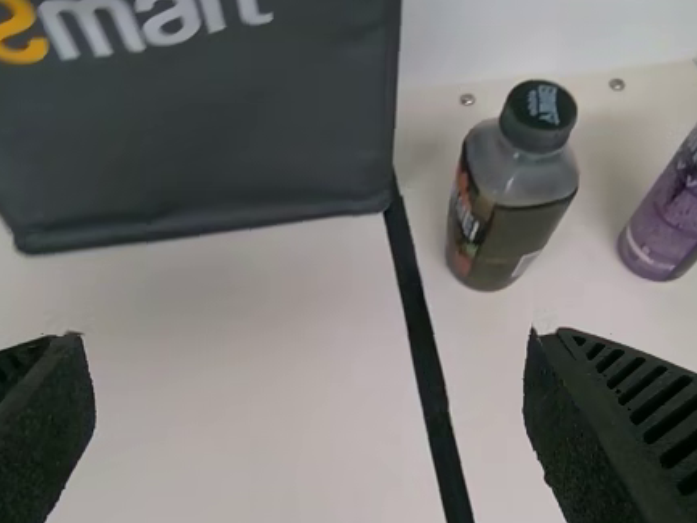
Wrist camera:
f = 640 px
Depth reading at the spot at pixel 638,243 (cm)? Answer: 46.3 centimetres
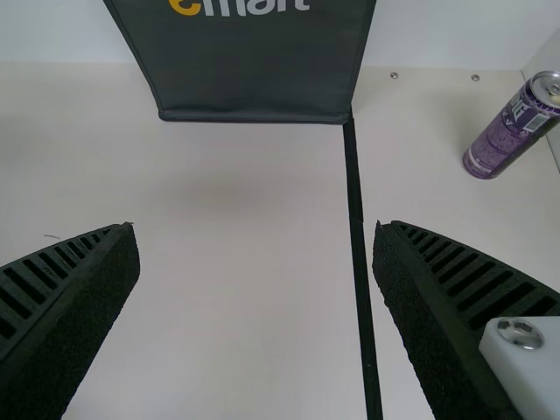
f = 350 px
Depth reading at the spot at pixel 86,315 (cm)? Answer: 8.2 centimetres
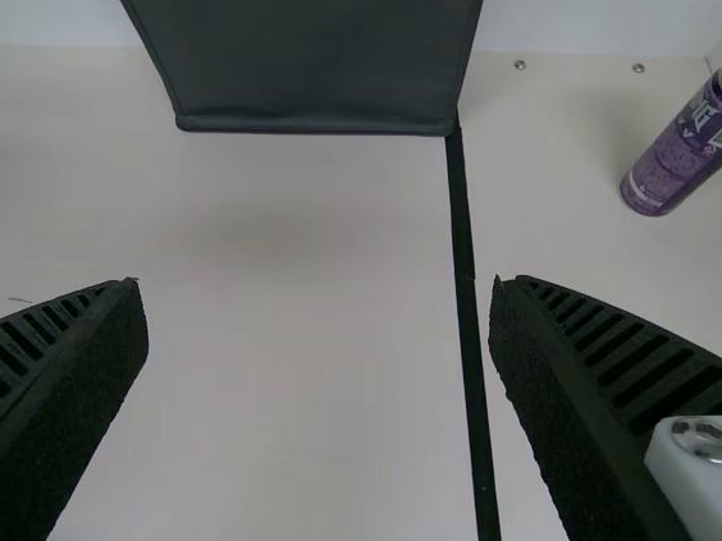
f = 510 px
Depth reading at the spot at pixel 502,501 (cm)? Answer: 39.3 centimetres
